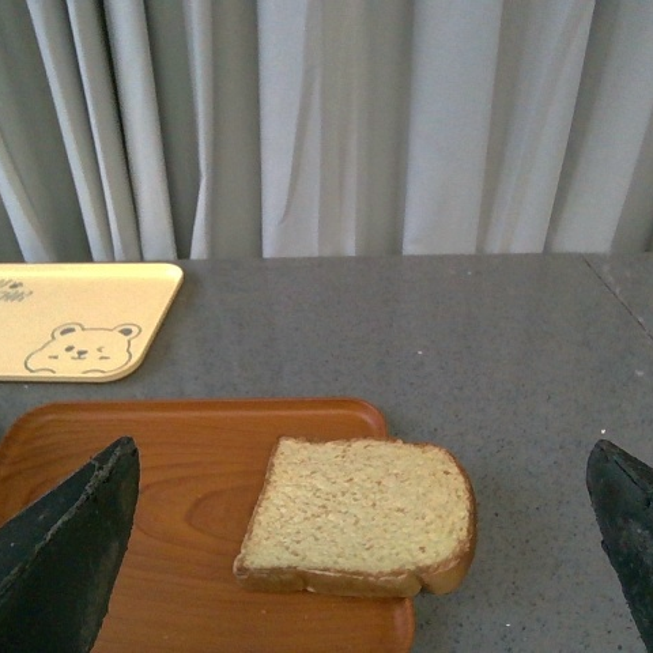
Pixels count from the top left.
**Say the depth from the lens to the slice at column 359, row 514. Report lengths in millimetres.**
350 millimetres, roughly.

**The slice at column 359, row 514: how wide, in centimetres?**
Somewhere near 14.4 centimetres.

